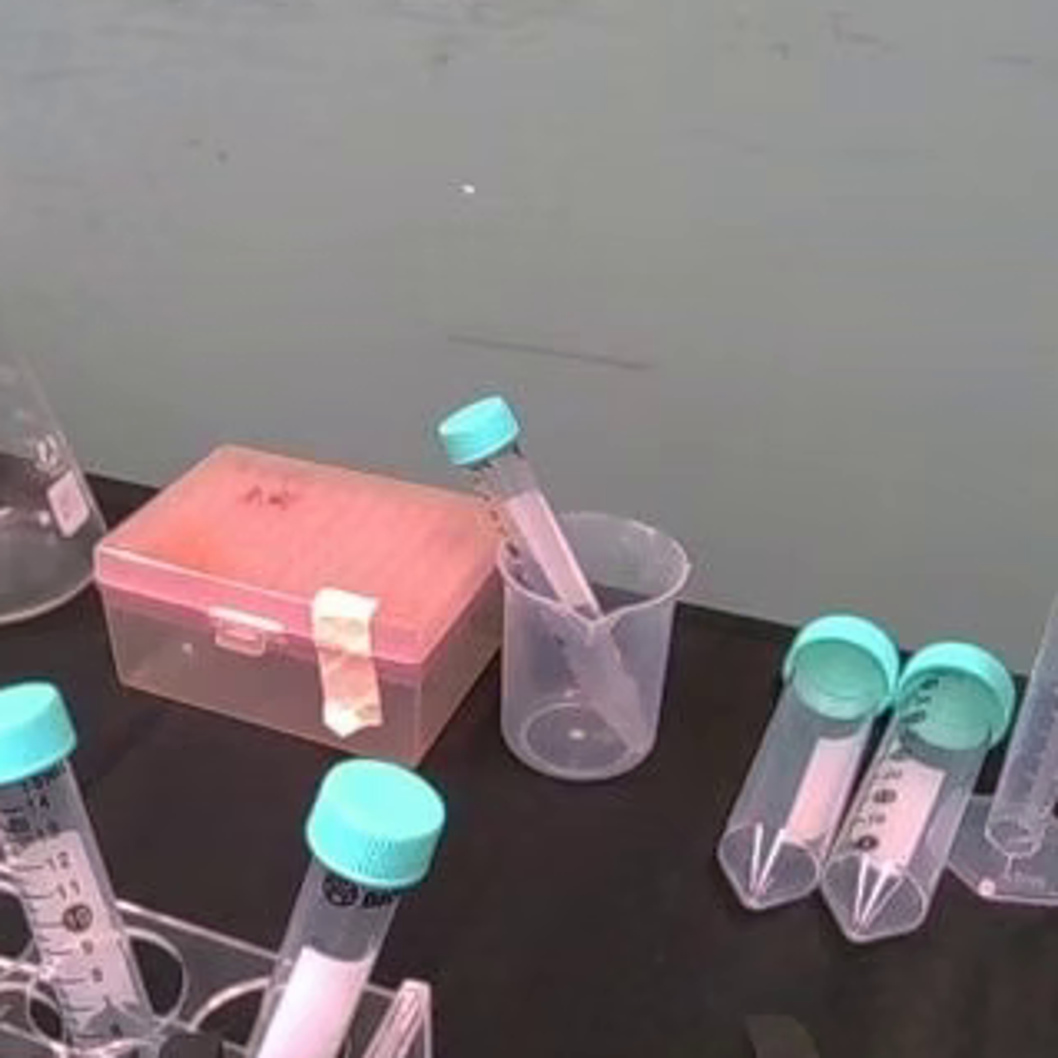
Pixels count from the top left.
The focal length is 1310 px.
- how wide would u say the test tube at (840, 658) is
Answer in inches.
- Looks like 1.2 inches.
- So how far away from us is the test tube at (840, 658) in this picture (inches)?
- Approximately 16.4 inches.
